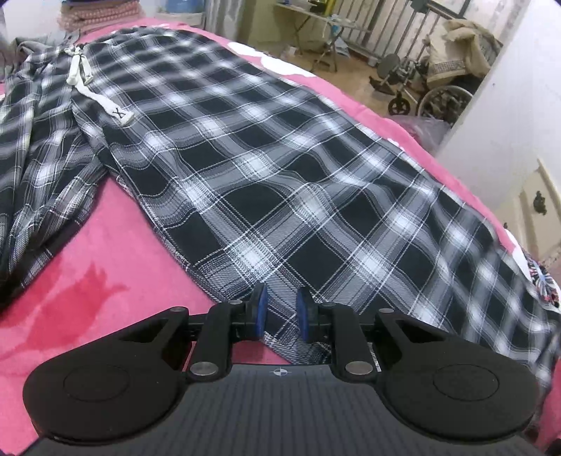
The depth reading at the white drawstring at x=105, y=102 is 8 inches.
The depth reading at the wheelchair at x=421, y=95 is 53 inches.
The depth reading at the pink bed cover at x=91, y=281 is 5 inches.
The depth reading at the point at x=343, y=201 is 8 inches.
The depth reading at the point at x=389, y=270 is 7 inches.
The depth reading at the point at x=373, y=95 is 68 inches.
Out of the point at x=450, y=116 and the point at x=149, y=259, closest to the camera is the point at x=149, y=259.
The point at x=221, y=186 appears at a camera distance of 7 inches.
